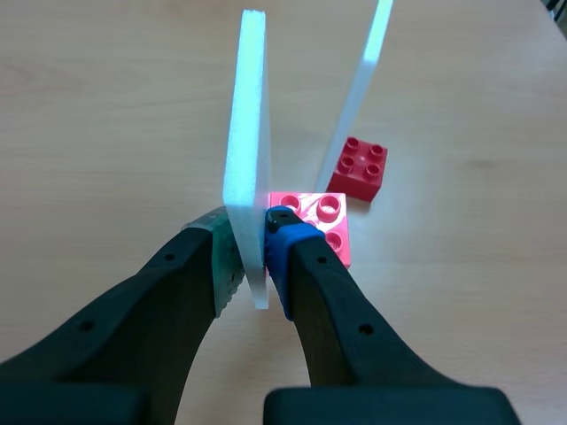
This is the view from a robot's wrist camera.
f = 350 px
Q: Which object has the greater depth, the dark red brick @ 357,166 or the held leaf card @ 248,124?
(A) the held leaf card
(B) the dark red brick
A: (B) the dark red brick
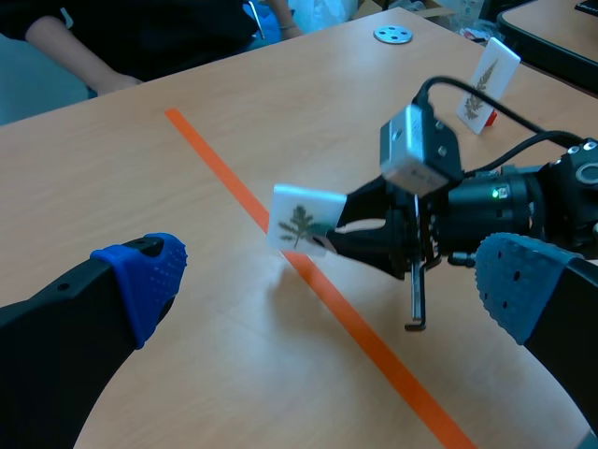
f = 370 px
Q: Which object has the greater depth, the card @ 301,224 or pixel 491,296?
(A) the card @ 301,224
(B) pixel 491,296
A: (A) the card @ 301,224
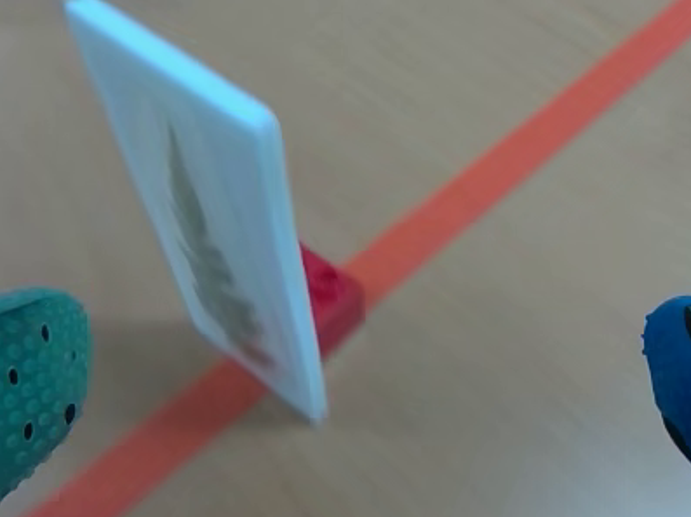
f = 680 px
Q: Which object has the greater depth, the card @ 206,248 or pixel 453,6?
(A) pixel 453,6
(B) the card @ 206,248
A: (A) pixel 453,6
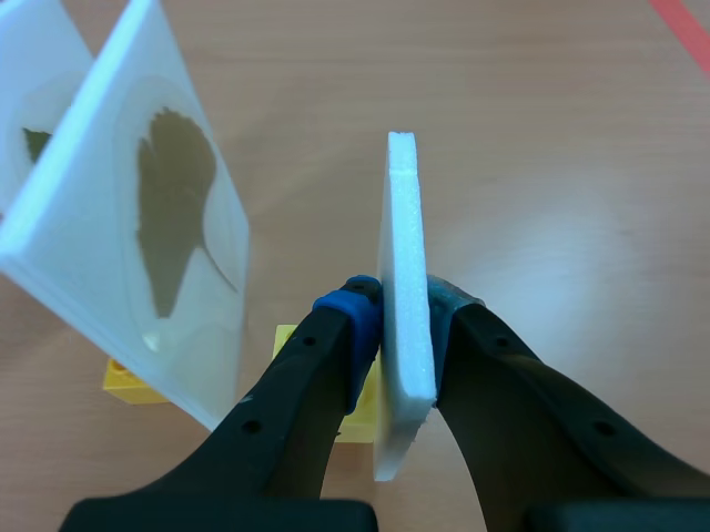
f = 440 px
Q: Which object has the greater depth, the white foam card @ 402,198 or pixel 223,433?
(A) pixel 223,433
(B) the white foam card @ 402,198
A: (B) the white foam card @ 402,198
